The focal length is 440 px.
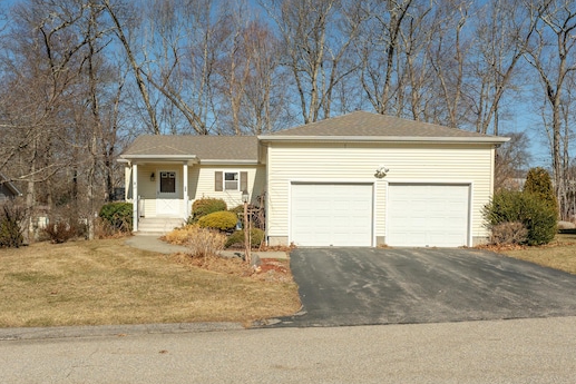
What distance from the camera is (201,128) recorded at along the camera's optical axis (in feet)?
109

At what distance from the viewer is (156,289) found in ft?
25.6

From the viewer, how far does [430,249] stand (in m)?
13.8

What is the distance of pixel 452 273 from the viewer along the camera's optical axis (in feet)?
32.2

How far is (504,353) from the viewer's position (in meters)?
4.79

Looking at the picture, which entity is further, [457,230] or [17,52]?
[17,52]

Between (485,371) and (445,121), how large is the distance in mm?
29089

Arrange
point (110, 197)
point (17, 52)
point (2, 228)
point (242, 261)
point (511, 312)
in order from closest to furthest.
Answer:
1. point (511, 312)
2. point (242, 261)
3. point (2, 228)
4. point (17, 52)
5. point (110, 197)

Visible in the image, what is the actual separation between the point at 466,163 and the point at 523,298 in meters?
7.99

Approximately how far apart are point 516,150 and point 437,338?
39.3m

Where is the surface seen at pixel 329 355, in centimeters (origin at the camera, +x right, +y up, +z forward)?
(45, -177, 472)

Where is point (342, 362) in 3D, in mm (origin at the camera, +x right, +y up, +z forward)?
(564, -1765, 4512)

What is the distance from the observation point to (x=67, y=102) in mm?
17546

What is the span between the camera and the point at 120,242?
15.1m

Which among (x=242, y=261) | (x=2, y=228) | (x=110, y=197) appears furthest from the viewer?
(x=110, y=197)

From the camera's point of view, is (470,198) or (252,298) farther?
(470,198)

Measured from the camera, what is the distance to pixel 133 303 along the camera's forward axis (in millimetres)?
6920

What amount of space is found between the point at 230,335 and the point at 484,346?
119 inches

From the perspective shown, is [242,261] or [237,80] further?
[237,80]

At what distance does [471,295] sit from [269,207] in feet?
25.2

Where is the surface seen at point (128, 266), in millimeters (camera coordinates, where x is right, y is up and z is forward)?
(-3702, -1737, 10122)

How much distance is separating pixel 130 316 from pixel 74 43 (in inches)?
945

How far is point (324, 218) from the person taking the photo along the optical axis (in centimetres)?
1441
